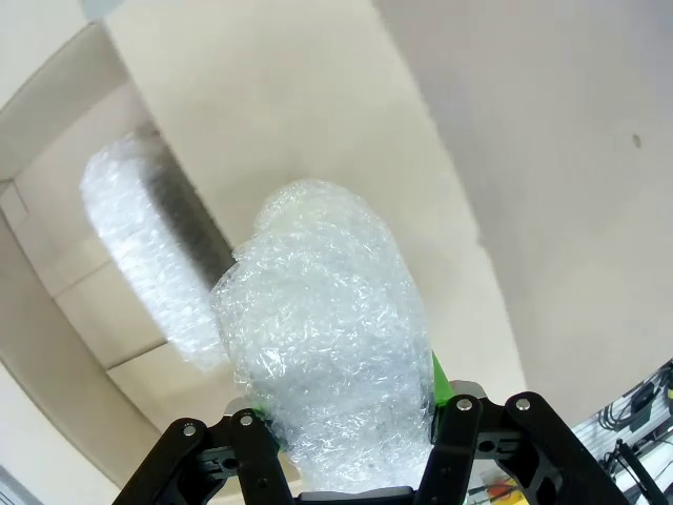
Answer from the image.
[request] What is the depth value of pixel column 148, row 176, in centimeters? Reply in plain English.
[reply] The range from the camera to pixel column 148, row 176 is 20.9 cm.
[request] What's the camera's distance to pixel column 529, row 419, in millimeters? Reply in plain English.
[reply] Pixel column 529, row 419 is at a depth of 91 mm.
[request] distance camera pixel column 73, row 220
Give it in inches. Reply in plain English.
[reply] Measured from the camera, pixel column 73, row 220 is 11.4 in away.
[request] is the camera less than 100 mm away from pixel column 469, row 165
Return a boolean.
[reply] False
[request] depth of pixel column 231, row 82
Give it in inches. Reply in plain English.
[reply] The z-distance from the camera to pixel column 231, row 82 is 6.4 in.
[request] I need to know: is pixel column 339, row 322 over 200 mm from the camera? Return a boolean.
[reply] False
